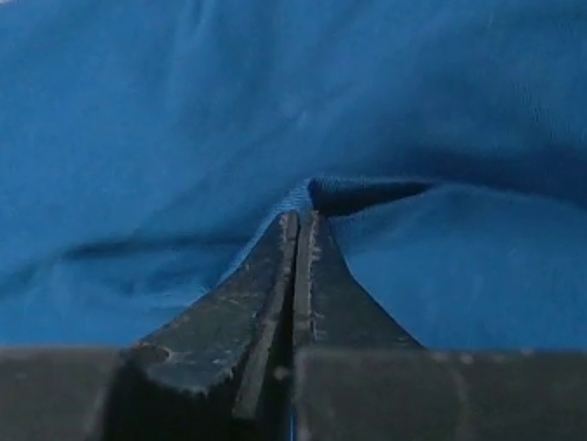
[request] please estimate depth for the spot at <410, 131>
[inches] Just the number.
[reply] 7.2
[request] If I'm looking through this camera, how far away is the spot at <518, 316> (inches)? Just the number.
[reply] 7.6
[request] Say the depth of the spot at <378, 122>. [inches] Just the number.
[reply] 7.2
